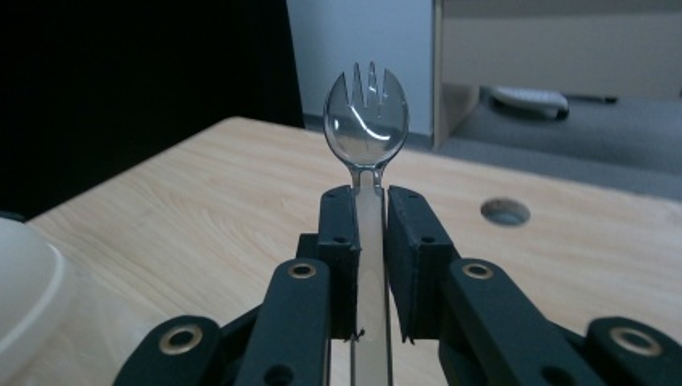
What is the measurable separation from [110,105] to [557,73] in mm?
1537

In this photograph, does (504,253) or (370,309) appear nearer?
(370,309)

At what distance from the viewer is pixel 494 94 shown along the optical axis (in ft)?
6.070

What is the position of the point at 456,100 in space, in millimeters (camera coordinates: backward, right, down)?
(-1739, 582, -467)

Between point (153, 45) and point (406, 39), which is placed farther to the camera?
point (406, 39)

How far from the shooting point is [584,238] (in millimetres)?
320

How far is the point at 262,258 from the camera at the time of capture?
1.180ft

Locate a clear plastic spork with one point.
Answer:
(367, 121)

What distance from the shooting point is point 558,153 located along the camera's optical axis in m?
1.469

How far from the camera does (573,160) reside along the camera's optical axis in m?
1.412

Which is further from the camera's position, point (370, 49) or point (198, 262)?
point (370, 49)

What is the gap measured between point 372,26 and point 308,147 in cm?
127.7

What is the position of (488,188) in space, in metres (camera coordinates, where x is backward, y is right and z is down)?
(-0.400, 0.171, -0.006)

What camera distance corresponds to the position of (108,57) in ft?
3.628

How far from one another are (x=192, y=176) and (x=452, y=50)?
4.135 feet

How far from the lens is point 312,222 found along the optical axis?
1.294 feet

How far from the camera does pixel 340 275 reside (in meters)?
0.078

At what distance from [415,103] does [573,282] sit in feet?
4.907
